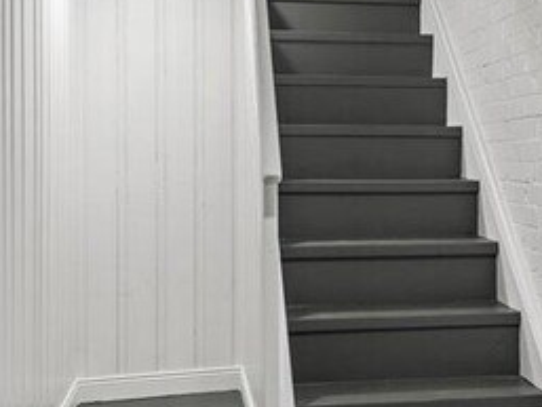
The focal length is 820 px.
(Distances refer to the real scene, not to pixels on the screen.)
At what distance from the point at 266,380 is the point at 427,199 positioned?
3.54 ft

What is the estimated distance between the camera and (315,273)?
299cm

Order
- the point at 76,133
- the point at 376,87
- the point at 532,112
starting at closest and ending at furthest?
the point at 532,112 → the point at 376,87 → the point at 76,133

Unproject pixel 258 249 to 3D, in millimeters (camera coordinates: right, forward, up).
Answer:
(-36, 2879, -159)

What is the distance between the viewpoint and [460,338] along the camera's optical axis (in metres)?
2.82

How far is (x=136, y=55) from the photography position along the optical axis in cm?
439

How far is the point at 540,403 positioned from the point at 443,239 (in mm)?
777

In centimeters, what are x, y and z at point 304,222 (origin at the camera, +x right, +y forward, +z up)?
(14, 321, -7)

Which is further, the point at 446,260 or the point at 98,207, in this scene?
the point at 98,207

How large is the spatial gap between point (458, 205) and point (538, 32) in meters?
0.80

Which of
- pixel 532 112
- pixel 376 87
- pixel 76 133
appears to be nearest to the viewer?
pixel 532 112

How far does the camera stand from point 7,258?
2.77 metres

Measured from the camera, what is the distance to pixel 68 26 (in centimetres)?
414

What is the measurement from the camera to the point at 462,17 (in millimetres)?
3561

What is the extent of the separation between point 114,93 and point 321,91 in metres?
1.28

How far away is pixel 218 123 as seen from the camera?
4.46 meters

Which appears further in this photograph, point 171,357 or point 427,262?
point 171,357

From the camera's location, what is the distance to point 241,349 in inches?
170

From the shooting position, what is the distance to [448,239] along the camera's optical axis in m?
3.16

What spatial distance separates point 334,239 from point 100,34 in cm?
193

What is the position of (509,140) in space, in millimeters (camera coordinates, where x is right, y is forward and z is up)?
(910, 3033, 241)

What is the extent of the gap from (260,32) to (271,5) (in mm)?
975
